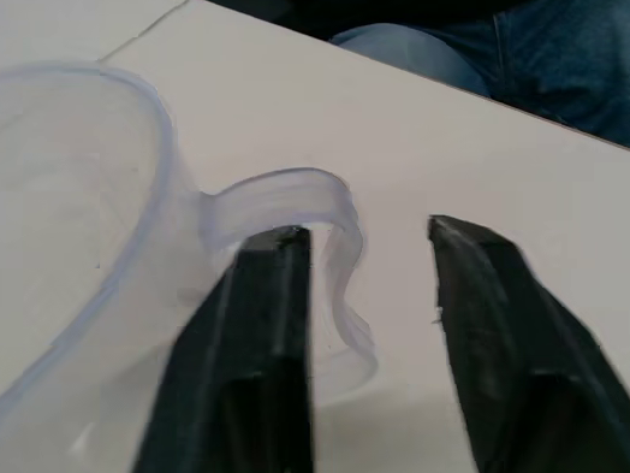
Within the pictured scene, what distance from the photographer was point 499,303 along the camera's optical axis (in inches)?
2.56

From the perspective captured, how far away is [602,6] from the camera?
52.9 centimetres

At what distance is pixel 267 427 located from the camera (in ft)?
0.204

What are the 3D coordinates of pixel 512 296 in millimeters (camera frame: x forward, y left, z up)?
(66, -28, -9)

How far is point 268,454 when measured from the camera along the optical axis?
64 mm

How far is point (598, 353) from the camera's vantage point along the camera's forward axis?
62 millimetres

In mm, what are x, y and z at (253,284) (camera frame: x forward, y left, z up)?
(68, 9, -7)

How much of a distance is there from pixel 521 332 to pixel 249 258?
0.041m

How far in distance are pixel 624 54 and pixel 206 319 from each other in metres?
0.588

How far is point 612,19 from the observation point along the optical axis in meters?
0.513

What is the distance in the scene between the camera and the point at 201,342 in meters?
0.063

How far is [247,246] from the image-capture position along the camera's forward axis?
0.256 ft
